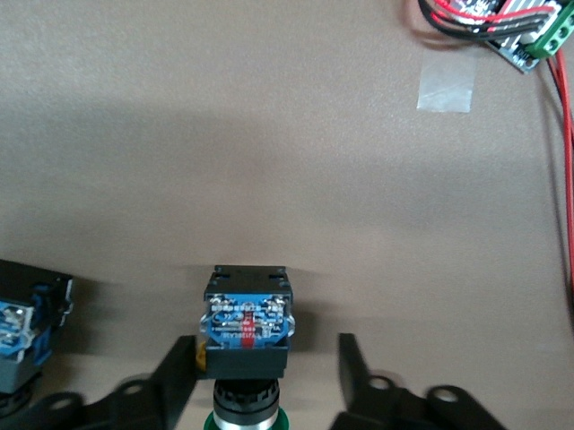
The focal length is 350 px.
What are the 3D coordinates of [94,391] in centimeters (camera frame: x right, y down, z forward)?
(-9.6, 8.5, 16.9)

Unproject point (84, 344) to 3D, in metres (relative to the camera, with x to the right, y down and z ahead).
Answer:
(-0.097, 0.059, 0.163)

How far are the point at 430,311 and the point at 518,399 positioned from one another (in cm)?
8.2

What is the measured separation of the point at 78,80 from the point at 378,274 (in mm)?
151

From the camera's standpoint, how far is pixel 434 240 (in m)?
0.163

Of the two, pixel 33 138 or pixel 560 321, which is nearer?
pixel 33 138

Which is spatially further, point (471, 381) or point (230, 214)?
point (471, 381)

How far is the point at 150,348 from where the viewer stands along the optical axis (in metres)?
0.166

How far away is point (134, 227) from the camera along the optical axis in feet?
0.491

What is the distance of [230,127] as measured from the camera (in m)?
0.142

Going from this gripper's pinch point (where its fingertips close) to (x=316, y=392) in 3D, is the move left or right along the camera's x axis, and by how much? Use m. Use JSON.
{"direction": "right", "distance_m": 0.024}

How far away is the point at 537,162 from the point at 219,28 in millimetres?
150

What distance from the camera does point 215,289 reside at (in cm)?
13.6

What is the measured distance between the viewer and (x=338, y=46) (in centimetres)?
13.7

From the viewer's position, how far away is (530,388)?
0.625 feet

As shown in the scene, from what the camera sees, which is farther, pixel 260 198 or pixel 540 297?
pixel 540 297

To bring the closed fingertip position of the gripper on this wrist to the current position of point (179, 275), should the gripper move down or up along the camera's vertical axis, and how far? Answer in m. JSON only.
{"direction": "up", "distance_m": 0.037}

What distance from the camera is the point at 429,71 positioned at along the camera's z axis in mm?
143

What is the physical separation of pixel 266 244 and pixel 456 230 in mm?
89

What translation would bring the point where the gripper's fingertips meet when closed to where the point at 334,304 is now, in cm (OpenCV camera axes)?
(3.2, -2.1, 0.3)

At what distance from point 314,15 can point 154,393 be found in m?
0.149

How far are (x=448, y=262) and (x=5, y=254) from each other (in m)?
0.200

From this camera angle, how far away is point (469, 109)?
14.8 centimetres

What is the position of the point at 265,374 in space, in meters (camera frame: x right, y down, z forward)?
(-0.010, 0.064, 0.142)

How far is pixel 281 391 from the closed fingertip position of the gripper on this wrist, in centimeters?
3.1
